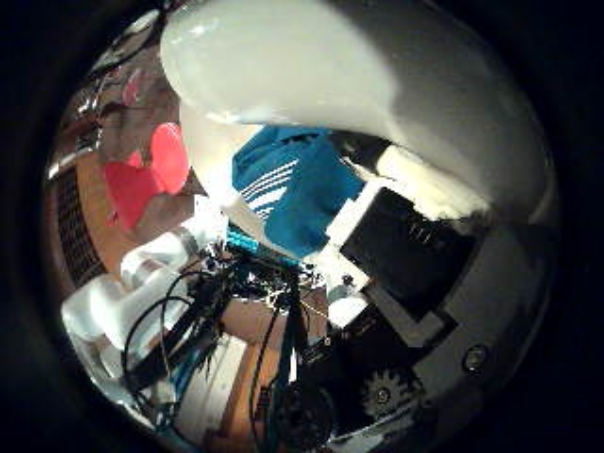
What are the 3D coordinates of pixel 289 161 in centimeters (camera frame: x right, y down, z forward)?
(-1.3, -7.0, 15.6)

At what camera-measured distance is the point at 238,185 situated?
0.651 feet

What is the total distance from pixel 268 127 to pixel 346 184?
15.2 cm

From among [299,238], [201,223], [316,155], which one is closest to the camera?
[316,155]

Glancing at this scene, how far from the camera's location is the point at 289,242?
249 millimetres

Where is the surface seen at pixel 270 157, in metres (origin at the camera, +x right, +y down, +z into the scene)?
(-0.036, -0.078, 0.161)

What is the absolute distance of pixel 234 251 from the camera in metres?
0.494

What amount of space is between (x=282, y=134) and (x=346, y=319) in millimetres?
395

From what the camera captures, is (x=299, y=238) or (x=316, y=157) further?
(x=299, y=238)

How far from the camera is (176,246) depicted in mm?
272

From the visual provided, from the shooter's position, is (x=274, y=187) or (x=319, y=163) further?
(x=274, y=187)

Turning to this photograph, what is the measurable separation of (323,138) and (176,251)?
1.233 feet

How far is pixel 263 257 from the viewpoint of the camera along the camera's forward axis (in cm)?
48.5

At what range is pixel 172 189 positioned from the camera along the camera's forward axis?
2.406ft

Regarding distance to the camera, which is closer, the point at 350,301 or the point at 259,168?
the point at 259,168

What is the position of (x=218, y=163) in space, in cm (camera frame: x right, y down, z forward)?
(-19.5, -14.1, 29.4)

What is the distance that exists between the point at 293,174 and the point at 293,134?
2.87 inches

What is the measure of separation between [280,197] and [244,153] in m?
0.097

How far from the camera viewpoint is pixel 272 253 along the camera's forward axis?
0.471m

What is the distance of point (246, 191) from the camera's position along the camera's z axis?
0.679 feet

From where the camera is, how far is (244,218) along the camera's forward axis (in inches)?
13.42

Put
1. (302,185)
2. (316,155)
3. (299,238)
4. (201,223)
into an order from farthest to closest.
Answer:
(201,223) → (299,238) → (302,185) → (316,155)

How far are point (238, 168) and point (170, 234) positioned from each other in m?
0.264
